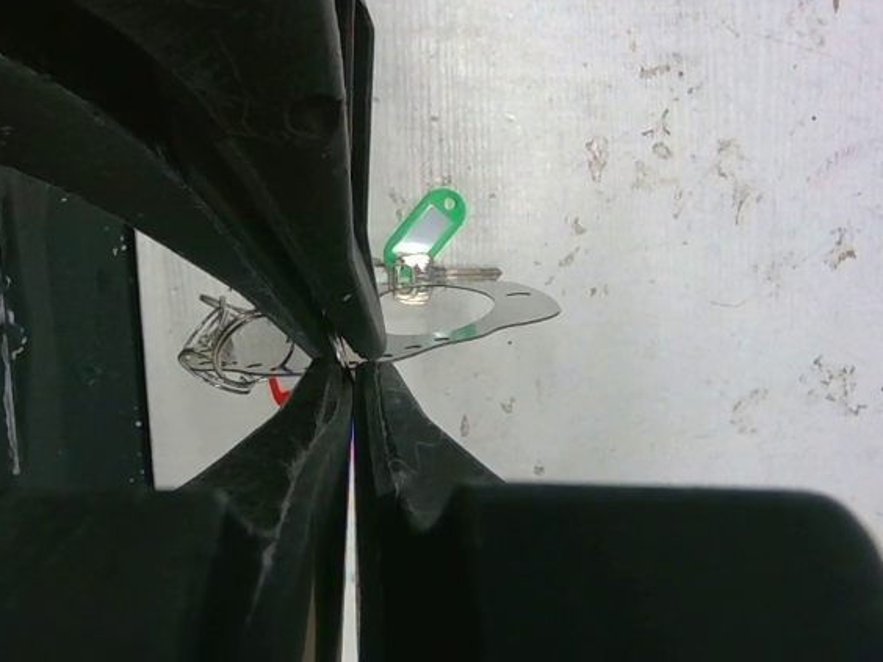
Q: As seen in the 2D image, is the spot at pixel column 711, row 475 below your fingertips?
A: Yes.
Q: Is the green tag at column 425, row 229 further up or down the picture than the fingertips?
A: Up.
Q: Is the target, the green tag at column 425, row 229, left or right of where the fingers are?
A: Right.
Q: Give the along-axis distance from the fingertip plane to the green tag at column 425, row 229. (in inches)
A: 6.0 in.
